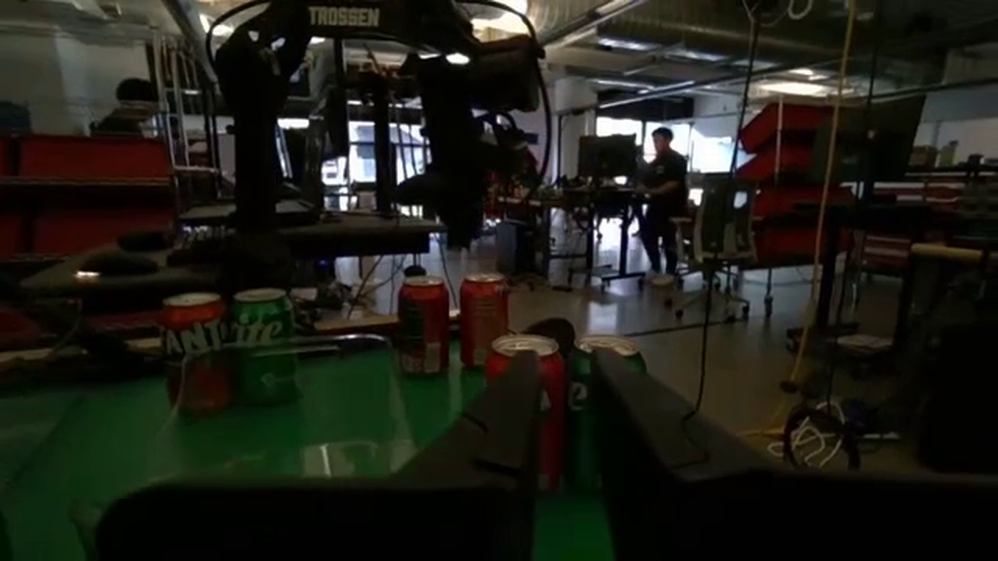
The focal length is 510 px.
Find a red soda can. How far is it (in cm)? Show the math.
Pixel: (424, 309)
Edge pixels: (422, 276), (422, 374)
Size in pixels = 374 - 276 = 98 px
True size ≈ 12.6 cm
Distance = focal length * true size / size in pixels = 510 * 12.6 / 98 = 65.6 cm
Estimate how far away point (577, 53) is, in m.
5.366
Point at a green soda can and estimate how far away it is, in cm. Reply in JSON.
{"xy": [580, 449], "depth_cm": 41.3}
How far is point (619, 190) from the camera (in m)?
4.620
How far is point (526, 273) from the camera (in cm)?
498.0
